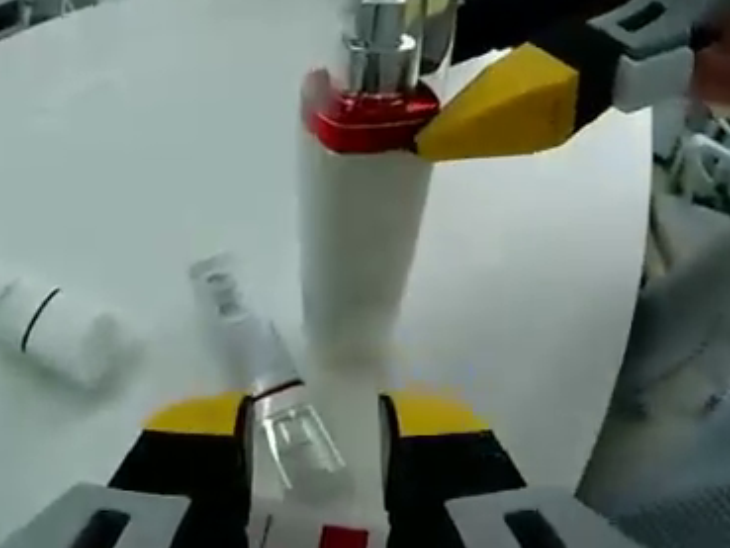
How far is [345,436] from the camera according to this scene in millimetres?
175

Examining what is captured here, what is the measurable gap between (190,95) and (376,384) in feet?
1.138

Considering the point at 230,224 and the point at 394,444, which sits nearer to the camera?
the point at 394,444

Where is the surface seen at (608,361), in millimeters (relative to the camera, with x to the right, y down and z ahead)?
(139, 54, 208)

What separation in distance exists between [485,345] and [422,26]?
0.528 feet

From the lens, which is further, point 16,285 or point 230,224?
point 230,224

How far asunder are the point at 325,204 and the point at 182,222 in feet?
0.525

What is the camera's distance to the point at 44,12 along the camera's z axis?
3.920 feet

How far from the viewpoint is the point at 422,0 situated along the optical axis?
93 mm

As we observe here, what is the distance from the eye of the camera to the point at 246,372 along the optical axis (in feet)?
0.544

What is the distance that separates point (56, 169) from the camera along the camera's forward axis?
277 millimetres

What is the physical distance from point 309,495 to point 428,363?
0.085 metres

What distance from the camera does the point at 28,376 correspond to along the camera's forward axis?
16.2 centimetres

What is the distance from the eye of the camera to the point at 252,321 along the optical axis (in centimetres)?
17.7

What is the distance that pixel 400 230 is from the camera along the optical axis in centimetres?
13.8

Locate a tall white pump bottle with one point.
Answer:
[365,236]

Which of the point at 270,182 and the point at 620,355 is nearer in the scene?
the point at 620,355

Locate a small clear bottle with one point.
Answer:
[266,374]

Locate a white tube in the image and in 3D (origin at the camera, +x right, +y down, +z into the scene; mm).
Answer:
(28, 319), at (-159, 30, 155)

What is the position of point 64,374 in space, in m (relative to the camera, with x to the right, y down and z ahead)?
(-0.136, 0.053, 0.155)

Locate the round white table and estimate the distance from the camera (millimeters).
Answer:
[78,127], 322 millimeters
